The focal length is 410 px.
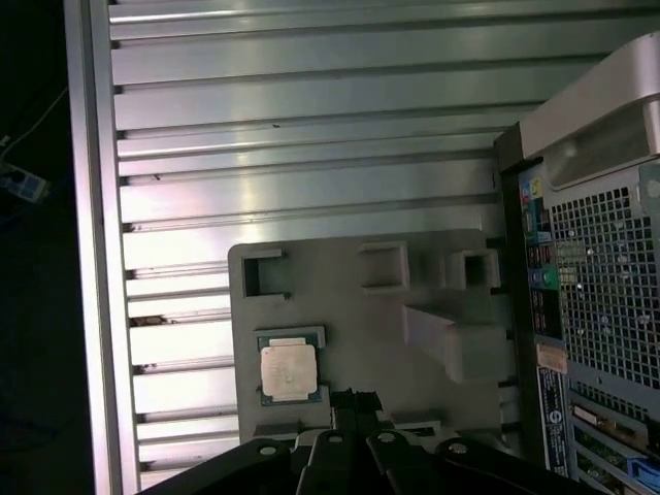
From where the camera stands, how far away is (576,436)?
0.317m

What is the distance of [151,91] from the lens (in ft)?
1.141

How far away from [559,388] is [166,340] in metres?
0.326

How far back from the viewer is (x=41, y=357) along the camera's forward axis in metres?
1.120

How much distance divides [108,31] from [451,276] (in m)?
0.358

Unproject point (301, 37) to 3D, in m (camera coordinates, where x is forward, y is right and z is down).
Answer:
(0.354, -0.025, -0.188)

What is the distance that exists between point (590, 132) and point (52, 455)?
4.661ft

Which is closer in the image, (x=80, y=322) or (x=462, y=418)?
(x=462, y=418)

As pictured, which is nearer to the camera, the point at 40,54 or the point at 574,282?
the point at 574,282

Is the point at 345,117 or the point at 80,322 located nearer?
the point at 345,117

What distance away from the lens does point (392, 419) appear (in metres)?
0.328

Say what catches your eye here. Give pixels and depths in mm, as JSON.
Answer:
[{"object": "grey plastic fixture plate", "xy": [361, 330], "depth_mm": 338}, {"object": "small square silvery-grey cpu", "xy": [288, 371], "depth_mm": 321}]

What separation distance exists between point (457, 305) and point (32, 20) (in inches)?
57.79

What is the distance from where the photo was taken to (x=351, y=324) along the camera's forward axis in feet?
1.109

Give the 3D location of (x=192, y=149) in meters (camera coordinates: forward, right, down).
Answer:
(0.347, -0.117, -0.088)

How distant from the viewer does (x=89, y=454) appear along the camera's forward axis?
1.115m

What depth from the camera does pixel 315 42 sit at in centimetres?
35.4

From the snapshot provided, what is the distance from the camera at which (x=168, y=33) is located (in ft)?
1.149
